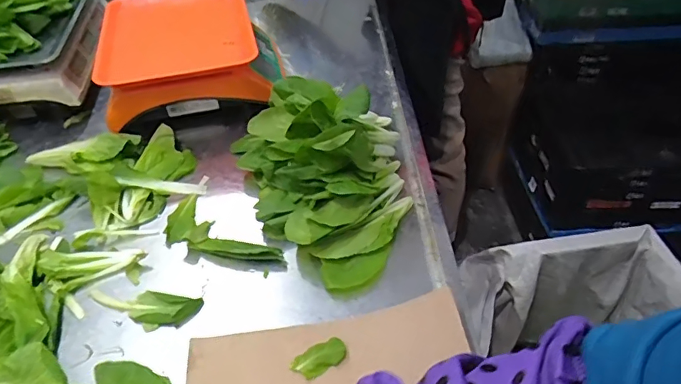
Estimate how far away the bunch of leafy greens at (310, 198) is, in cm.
64.0
